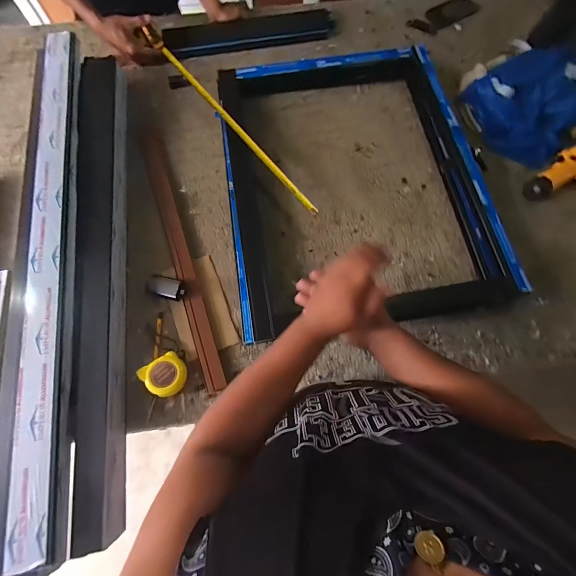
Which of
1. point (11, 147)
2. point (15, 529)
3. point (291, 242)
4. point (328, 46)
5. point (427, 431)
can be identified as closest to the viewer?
point (427, 431)

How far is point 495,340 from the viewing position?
25.66 inches

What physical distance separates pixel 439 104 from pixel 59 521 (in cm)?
116.7

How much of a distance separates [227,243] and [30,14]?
1759mm

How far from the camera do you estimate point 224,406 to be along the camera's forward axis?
397 mm

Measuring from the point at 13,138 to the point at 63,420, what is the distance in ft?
2.507

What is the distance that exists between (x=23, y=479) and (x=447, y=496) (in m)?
0.608

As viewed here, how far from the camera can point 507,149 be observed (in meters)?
0.819

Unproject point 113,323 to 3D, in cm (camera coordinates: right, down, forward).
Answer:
(-34.8, 7.0, 59.9)

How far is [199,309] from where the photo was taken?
652mm

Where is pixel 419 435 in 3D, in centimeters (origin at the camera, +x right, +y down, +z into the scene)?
(11.8, 13.2, 27.1)

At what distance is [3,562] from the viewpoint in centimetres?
43.7

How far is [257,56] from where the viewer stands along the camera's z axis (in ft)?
3.041

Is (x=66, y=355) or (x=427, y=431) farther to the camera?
(x=66, y=355)

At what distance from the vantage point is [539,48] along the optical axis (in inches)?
32.46

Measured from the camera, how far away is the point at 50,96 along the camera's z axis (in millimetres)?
706

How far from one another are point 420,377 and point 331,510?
0.280 meters

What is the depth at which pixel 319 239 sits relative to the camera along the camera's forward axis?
0.723m

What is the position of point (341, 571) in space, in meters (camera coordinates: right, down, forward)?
(0.030, 0.160, 0.171)

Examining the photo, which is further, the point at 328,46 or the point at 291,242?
the point at 328,46

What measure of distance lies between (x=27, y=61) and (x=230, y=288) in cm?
91.3

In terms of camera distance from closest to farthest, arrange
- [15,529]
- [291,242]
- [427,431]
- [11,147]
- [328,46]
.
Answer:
[427,431], [15,529], [291,242], [11,147], [328,46]

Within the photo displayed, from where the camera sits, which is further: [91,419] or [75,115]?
[75,115]
